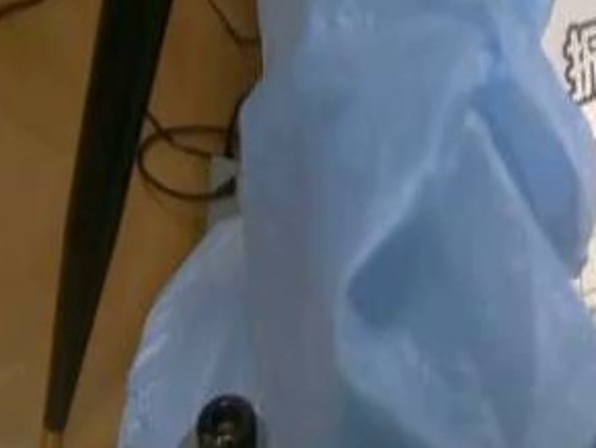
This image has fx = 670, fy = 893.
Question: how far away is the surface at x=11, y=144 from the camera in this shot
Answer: 42.3 inches

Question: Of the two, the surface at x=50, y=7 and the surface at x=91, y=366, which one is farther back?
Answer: the surface at x=50, y=7

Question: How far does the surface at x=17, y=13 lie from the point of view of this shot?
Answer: 46.8 inches

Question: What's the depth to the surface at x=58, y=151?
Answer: 43.0 inches

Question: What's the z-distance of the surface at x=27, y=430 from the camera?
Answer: 35.4 inches

